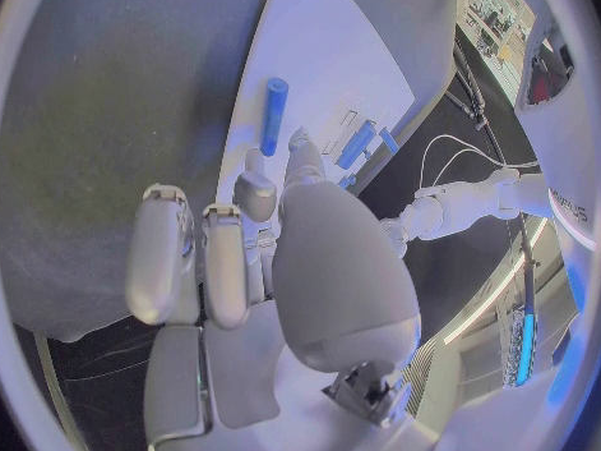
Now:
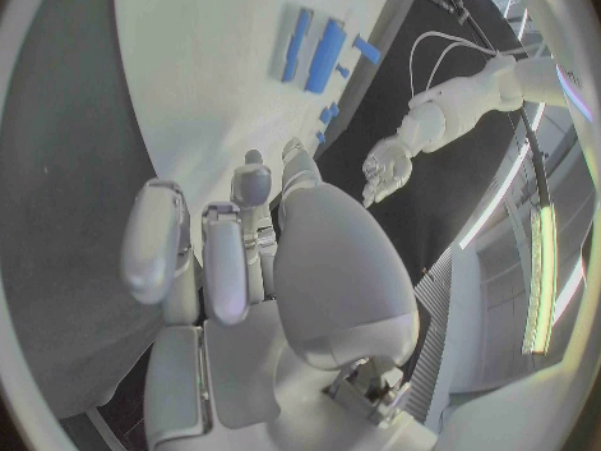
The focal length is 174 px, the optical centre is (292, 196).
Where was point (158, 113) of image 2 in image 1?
[245, 142]
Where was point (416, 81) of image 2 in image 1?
[425, 176]
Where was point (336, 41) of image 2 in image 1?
[367, 135]
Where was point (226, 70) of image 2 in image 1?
[292, 133]
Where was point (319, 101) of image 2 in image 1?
[343, 173]
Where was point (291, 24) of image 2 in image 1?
[340, 116]
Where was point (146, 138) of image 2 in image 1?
[229, 153]
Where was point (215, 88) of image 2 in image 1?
[281, 142]
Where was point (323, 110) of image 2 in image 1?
[343, 178]
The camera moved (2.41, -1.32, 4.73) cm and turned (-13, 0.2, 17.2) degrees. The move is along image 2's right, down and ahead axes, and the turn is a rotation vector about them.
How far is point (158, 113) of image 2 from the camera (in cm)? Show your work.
Same point in image 1: (245, 142)
Lens distortion: too large to triangulate
Depth by eye ~ 7.7 cm
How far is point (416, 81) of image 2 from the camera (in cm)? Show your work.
Same point in image 1: (425, 176)
Lens distortion: too large to triangulate
Depth by eye ~ 55.8 cm
